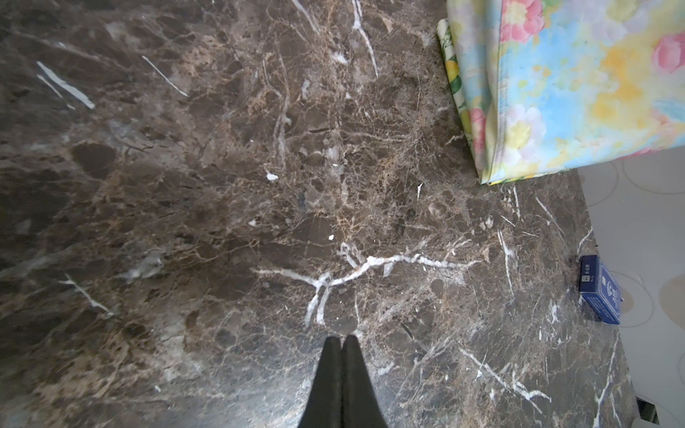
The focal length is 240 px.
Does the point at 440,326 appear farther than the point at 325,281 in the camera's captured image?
Yes

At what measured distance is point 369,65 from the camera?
218 mm

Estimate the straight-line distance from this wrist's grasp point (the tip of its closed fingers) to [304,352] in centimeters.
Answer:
7.1

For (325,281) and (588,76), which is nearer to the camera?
(325,281)

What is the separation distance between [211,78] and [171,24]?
34 millimetres

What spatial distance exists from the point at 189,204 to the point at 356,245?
11.2 cm

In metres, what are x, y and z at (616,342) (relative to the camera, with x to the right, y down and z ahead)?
(0.459, 0.199, 0.398)

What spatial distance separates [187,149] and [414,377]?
22.1cm

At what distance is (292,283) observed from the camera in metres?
0.156

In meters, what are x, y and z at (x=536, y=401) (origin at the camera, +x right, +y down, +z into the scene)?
(0.219, 0.195, 0.268)

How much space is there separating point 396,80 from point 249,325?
0.753 ft

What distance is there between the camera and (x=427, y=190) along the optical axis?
231 mm

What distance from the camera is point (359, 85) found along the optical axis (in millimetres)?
208

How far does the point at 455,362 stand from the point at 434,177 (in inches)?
6.31

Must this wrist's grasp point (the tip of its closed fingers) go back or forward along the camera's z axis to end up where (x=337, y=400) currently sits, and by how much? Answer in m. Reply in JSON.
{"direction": "back", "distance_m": 0.028}

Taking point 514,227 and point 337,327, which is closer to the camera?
point 337,327

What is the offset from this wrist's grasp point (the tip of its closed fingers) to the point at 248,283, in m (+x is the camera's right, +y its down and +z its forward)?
(-0.054, -0.012, 0.050)

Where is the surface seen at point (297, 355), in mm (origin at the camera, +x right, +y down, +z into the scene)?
(-27, 83, 151)

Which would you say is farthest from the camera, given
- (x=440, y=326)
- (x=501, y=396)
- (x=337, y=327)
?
(x=501, y=396)

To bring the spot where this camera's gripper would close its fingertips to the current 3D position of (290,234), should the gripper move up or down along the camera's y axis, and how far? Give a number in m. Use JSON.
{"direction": "up", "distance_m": 0.038}

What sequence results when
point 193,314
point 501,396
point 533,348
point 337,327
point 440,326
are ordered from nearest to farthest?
1. point 193,314
2. point 337,327
3. point 440,326
4. point 501,396
5. point 533,348

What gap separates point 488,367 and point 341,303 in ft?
0.590

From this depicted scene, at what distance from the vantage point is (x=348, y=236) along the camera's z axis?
18.1 cm

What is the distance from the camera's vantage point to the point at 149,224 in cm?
12.5

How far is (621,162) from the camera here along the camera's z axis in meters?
0.432

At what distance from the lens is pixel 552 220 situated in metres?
0.350

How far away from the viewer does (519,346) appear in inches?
10.52
